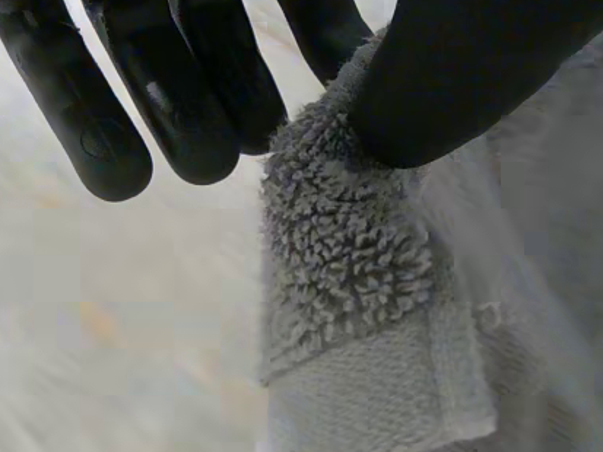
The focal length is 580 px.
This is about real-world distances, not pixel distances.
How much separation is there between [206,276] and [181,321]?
0.047 meters

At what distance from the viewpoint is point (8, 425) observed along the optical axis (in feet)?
1.706

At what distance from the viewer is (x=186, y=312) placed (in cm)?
53.5

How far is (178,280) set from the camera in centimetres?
54.4

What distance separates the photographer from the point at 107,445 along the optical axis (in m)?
0.508

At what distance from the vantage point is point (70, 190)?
0.579 meters

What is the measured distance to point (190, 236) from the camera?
0.555 metres

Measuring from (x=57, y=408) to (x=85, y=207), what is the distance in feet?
0.633

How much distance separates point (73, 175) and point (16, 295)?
0.132 metres

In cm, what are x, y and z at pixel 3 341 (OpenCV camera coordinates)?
(-28.8, 11.2, 54.3)

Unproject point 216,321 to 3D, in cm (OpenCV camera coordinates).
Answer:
(-7.8, 8.7, 53.0)

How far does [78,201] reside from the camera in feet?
1.884

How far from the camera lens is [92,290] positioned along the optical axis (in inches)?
21.62

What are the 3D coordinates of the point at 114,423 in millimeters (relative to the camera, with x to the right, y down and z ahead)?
(-167, 176, 513)

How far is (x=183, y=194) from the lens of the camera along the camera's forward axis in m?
0.568
